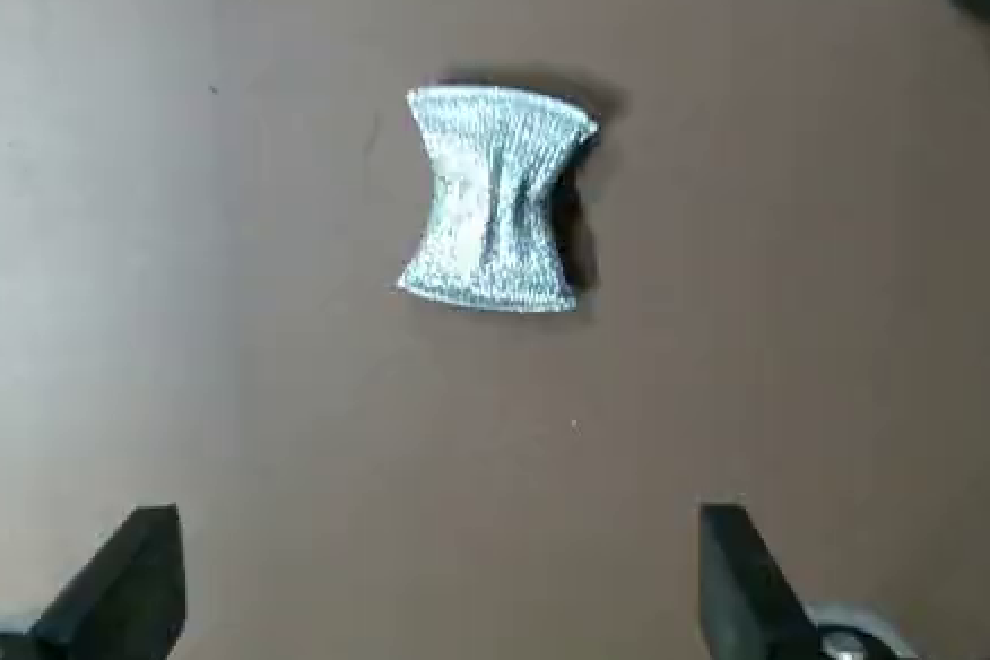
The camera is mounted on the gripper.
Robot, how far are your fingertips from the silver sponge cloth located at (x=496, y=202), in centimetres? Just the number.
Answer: 29.6
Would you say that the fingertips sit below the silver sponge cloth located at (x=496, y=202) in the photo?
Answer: yes
